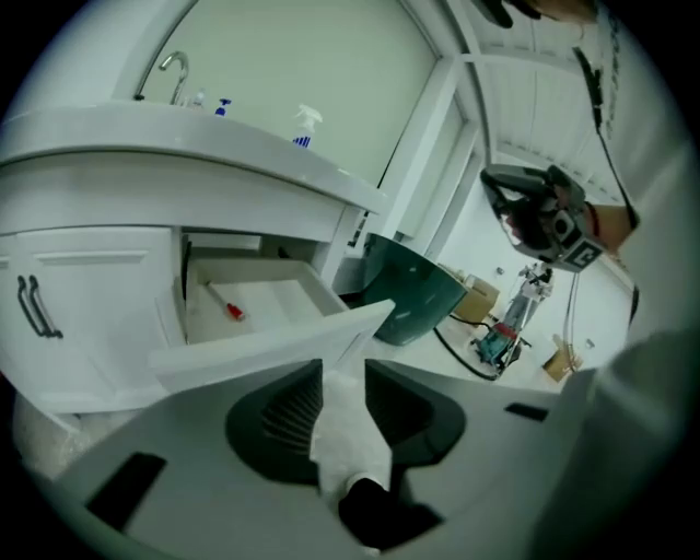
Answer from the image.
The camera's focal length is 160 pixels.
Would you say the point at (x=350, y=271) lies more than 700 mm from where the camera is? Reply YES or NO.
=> YES
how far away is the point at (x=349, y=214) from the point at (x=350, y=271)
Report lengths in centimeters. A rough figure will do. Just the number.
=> 88
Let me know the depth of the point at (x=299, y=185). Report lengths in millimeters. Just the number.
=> 230
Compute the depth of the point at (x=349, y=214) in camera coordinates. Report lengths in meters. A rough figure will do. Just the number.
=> 0.33
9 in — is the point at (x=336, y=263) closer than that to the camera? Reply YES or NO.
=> NO
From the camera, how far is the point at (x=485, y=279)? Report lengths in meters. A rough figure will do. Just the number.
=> 2.64
